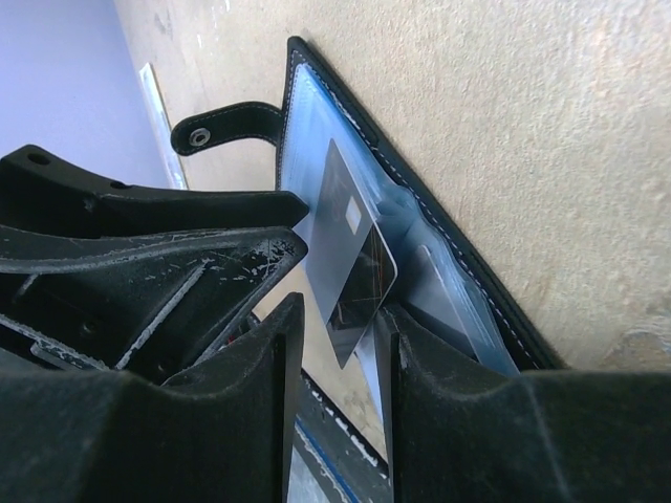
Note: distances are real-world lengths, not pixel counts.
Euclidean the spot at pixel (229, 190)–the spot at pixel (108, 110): 43.2 centimetres
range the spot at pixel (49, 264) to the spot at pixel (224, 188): 21.6 centimetres
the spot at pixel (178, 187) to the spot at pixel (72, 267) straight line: 42.4 centimetres
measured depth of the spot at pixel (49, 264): 12.6 centimetres
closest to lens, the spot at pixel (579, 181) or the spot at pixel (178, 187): The spot at pixel (579, 181)
